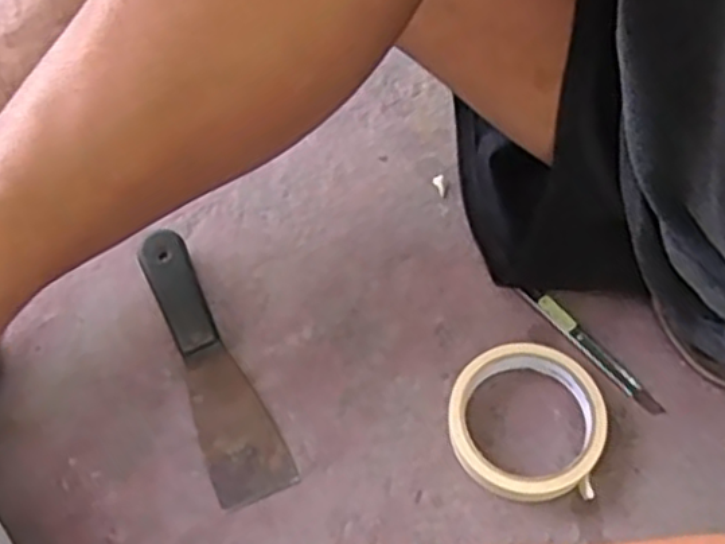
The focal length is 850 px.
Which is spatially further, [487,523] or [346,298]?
[346,298]

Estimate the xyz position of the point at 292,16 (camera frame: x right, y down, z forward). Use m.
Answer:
(-0.024, -0.086, 0.287)

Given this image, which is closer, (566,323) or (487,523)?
(487,523)

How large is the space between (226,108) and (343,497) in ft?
0.964

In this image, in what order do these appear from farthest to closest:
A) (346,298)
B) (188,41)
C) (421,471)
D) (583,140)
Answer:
(346,298) → (421,471) → (583,140) → (188,41)

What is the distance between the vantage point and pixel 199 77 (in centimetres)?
28.2

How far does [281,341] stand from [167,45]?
31.6cm

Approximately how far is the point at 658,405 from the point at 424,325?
0.513ft

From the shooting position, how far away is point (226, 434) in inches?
21.02

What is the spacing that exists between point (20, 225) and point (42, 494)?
300 millimetres

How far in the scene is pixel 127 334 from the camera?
574 mm

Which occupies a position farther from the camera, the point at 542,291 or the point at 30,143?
the point at 542,291

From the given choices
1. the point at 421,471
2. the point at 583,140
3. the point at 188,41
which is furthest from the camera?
the point at 421,471

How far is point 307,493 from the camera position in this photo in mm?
514

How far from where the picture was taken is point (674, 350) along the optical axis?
1.806 ft

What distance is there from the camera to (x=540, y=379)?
1.777 ft

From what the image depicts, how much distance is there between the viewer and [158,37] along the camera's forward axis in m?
0.277

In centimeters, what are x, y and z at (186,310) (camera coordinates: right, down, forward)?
(-11.9, 2.6, 57.2)

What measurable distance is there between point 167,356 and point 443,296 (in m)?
0.190

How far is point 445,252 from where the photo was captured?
0.598 metres

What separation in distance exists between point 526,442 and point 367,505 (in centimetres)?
10.6

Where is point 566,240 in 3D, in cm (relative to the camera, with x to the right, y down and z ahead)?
(12.6, -2.0, 52.5)

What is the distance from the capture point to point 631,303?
564mm
